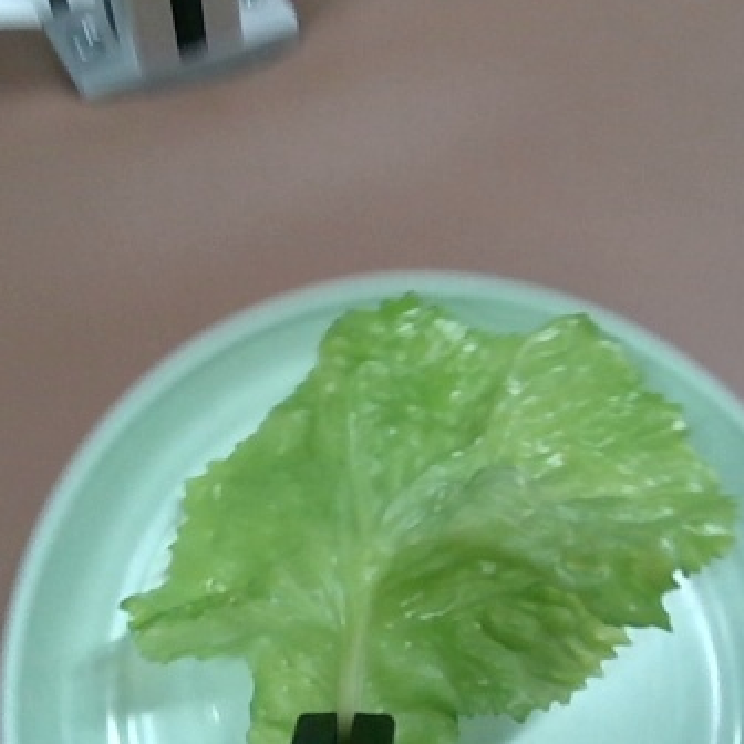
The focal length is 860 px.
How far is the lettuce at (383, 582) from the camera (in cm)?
18.4
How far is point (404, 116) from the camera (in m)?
0.292
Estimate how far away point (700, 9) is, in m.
0.330
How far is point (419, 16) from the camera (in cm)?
31.4
